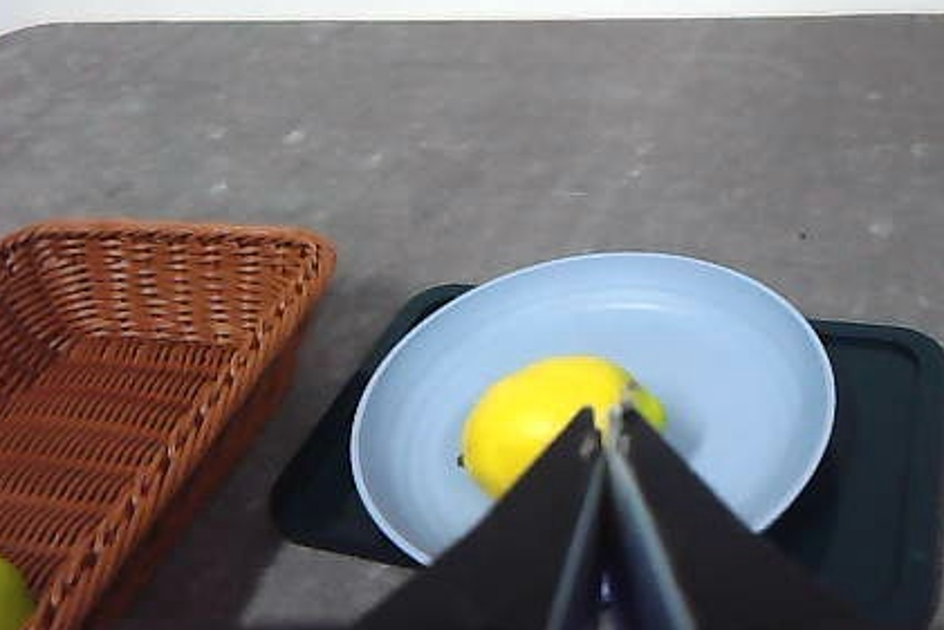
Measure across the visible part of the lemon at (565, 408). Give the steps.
True size: about 6.9 cm
Endpoints: (463, 452), (632, 380)
Apparent size = sqrt((632 - 463)^2 + (452 - 380)^2) = 184 px
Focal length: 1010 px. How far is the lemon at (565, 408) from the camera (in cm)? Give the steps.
Depth = focal length * true size / apparent size = 1010 * 6.9 / 184 = 37.9 cm
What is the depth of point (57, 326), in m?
0.514
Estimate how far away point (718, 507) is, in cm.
10.1
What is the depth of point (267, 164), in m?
0.680
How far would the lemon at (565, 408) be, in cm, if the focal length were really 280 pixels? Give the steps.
Depth = focal length * true size / apparent size = 280 * 6.9 / 184 = 10.5 cm
